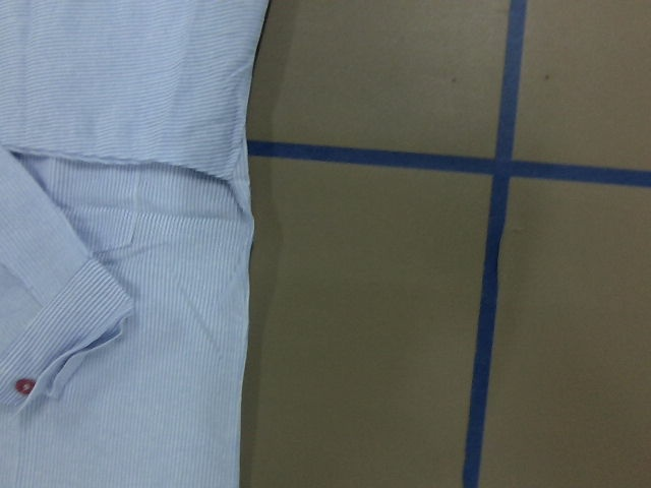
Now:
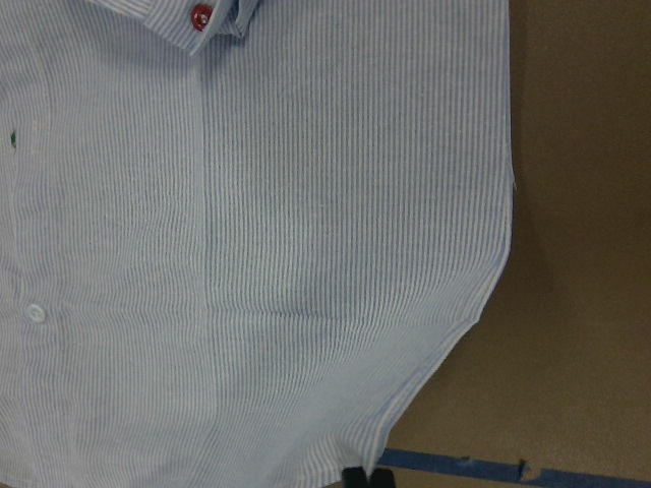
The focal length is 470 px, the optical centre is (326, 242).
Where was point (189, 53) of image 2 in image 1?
[13, 406]
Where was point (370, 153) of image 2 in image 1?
out of view
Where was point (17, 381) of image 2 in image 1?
out of view
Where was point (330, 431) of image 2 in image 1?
out of view
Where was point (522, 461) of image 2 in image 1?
out of view
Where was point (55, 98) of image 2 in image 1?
out of view
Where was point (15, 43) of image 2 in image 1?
out of view
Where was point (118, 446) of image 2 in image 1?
out of view
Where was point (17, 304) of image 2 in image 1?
out of view
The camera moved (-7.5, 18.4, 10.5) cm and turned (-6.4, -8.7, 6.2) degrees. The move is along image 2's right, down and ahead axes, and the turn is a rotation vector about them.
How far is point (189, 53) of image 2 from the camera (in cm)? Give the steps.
In image 1: (13, 406)
Lens distortion: small
Corrected for the turn = (13, 406) rotated by (6.4, 8.7, -6.2) degrees = (129, 364)
Shift in y = 364 - 53 = 311 px
Pixels from centre = 364 - 242 = 122 px
Depth = (focal length * move down - pixels from centre * move ahead) / shift = (470 * 18.4 - 122 * 10.5) / 311 = (8648 - 1281) / 311 = 7367 / 311 = 23.7 cm
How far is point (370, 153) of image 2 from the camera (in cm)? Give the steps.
In image 1: out of view, so can't triangulate
Estimated depth ~ 23.0 cm
